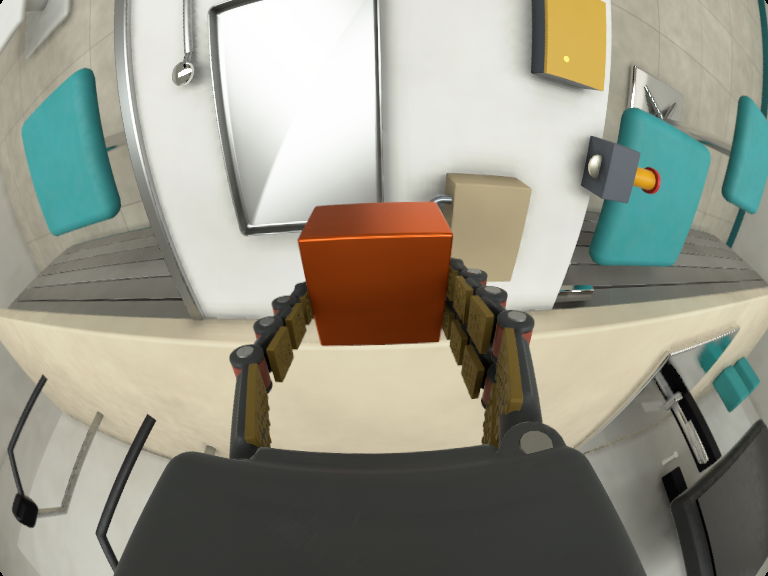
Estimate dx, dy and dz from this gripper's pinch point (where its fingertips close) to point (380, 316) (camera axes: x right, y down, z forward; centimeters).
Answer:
(0.1, 0.8, 0.3)

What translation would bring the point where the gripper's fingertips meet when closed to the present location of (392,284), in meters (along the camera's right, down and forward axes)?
(0.008, -0.011, -0.011)

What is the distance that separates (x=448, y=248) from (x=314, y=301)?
0.081 meters

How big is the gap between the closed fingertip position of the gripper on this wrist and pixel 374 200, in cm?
22.9

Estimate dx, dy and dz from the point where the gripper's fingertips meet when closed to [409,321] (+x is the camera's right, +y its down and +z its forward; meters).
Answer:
(0.019, 0.011, 0.006)

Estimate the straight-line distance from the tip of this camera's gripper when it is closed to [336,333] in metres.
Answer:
0.035

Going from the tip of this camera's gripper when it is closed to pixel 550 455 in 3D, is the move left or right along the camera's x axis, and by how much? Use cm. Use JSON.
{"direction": "right", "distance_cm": 3.6}

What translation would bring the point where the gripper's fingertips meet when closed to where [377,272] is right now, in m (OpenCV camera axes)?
(0.000, -0.018, -0.016)

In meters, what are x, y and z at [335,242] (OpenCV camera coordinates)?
(-0.024, -0.023, 0.142)

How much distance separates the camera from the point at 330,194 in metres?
0.354

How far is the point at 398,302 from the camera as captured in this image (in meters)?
0.165

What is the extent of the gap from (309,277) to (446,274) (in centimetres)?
7.5

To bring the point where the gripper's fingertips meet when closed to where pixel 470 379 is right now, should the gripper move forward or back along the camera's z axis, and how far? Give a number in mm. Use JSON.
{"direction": "back", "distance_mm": 46}

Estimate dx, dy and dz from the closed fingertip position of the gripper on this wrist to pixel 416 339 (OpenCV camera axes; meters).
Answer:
(0.024, 0.024, 0.015)

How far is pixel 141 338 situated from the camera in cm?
43.2

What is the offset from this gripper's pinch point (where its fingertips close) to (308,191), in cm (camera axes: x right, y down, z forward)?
(-9.4, -13.5, 18.2)

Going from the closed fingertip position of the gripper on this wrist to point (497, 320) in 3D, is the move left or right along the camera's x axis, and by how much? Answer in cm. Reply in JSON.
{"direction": "right", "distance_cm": 4.6}

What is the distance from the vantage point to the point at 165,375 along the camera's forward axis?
19.75 inches

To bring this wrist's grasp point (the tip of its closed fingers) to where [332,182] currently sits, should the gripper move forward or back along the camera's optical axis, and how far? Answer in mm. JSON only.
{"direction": "forward", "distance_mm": 176}

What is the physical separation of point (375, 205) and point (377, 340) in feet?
0.281
